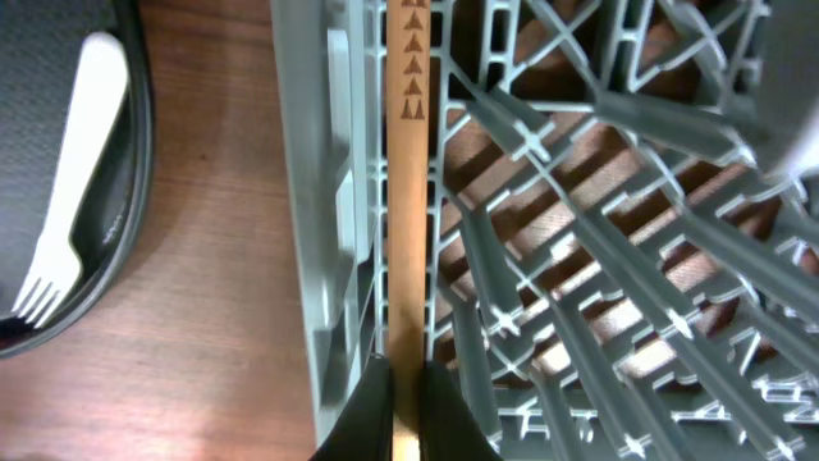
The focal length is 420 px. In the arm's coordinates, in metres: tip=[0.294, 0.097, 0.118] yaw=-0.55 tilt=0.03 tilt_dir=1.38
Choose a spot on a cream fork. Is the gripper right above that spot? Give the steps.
Cream fork: at (100, 81)
Going straight down, the gripper lands at: (405, 382)
Error right in the picture ≈ -0.133 m
Error up in the picture ≈ 0.059 m
Picture right, in the arm's axes = (cos(yaw), sin(yaw)) = (cos(-0.55), sin(-0.55)) = (0.853, -0.523)
Picture up, in the arm's axes = (-sin(yaw), cos(yaw)) = (0.523, 0.853)
Move = error right × picture right + error up × picture up = -0.133 × (0.853, -0.523) + 0.059 × (0.523, 0.853) = (-0.083, 0.120) m
New position = tip + move = (0.294, 0.097) + (-0.083, 0.120) = (0.211, 0.217) m
Length of the move = √((-0.083)² + 0.120²) = 0.146 m
Lined up (within 0.02 m)? 0.146 ≥ 0.02, so no
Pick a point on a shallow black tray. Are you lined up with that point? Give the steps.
Shallow black tray: at (46, 26)
Going straight down, the gripper lands at: (405, 382)
Error right in the picture ≈ -0.156 m
Error up in the picture ≈ 0.080 m
Picture right, in the arm's axes = (cos(yaw), sin(yaw)) = (cos(-0.55), sin(-0.55)) = (0.853, -0.523)
Picture up, in the arm's axes = (-sin(yaw), cos(yaw)) = (0.523, 0.853)
Move = error right × picture right + error up × picture up = -0.156 × (0.853, -0.523) + 0.080 × (0.523, 0.853) = (-0.091, 0.150) m
New position = tip + move = (0.294, 0.097) + (-0.091, 0.150) = (0.203, 0.247) m
Length of the move = √((-0.091)² + 0.150²) = 0.175 m
Lined up (within 0.02 m)? 0.175 ≥ 0.02, so no
